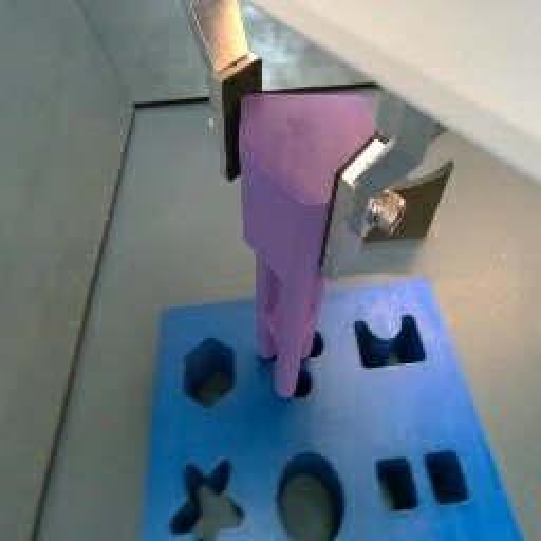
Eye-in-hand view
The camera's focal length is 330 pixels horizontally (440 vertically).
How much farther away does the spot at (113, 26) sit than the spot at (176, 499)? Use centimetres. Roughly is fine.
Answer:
26 cm
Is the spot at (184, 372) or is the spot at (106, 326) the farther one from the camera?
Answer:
the spot at (106, 326)
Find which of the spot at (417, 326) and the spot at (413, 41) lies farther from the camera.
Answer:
the spot at (417, 326)
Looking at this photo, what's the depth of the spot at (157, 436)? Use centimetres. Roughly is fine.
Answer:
23 cm
